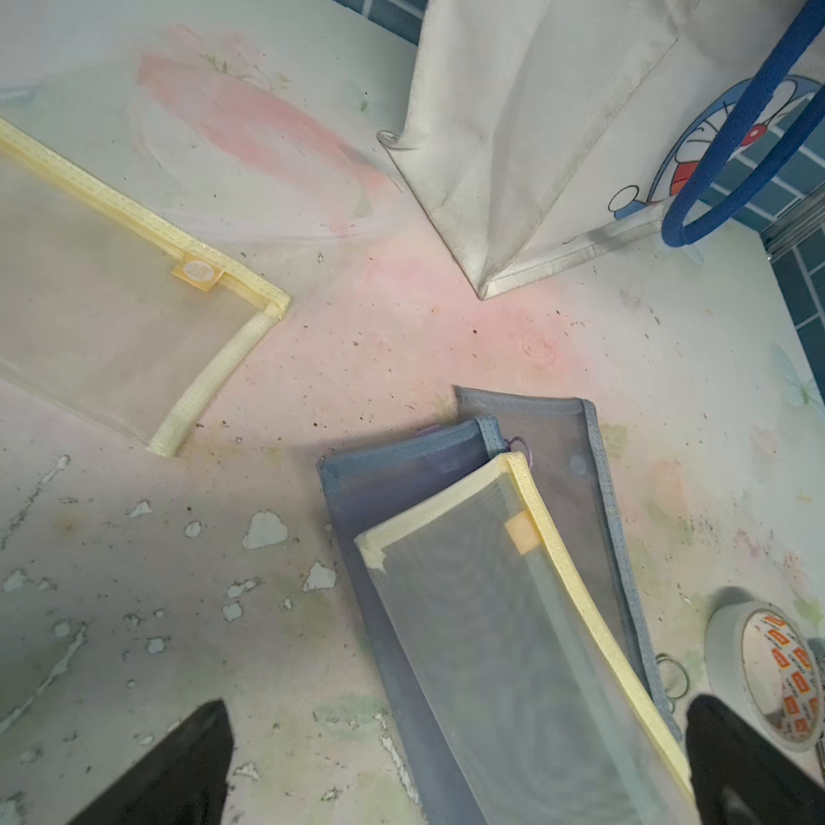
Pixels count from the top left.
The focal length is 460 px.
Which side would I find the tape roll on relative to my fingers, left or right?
right
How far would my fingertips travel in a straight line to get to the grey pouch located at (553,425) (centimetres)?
26.6
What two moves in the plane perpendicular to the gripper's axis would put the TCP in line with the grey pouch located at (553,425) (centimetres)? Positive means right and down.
(7.0, 5.8)
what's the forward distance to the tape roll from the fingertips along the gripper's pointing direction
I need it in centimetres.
17.8
